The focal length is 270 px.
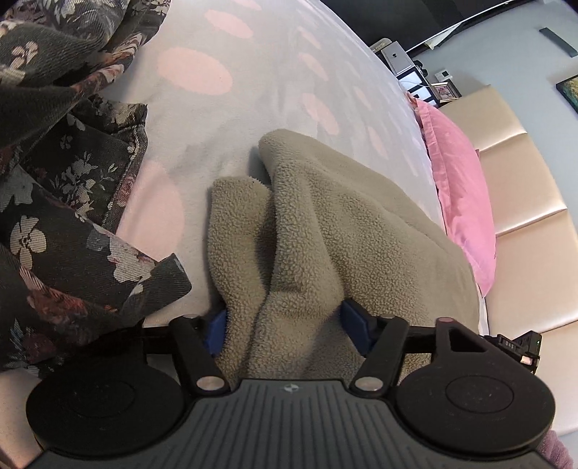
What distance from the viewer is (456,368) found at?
59mm

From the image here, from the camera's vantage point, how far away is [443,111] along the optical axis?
4.258 ft

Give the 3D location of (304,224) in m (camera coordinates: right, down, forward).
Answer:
(0.006, -0.008, 0.135)

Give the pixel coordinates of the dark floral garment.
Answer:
[65,202]

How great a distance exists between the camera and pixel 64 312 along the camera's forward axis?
5.9 cm

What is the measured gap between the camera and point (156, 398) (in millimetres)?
50

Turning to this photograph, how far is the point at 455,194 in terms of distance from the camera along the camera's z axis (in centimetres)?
70.8

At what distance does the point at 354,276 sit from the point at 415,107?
3.863 feet

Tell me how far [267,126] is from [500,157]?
131.9 centimetres

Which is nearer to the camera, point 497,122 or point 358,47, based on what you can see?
point 358,47

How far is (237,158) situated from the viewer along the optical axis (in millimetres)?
186

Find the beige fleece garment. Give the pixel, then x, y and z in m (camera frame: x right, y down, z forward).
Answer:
[361,231], at (0.041, -0.006, 0.154)

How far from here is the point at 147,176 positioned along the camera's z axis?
0.130m

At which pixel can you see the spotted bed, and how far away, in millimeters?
[224,119], 189 millimeters

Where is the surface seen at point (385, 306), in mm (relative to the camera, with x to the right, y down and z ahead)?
(53, 37, 143)

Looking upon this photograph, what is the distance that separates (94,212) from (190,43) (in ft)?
0.635

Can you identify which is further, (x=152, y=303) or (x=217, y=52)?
(x=217, y=52)

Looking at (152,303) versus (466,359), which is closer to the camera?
(466,359)

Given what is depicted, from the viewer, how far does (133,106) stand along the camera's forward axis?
4.75 inches

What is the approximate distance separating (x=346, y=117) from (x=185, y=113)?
28.7 cm
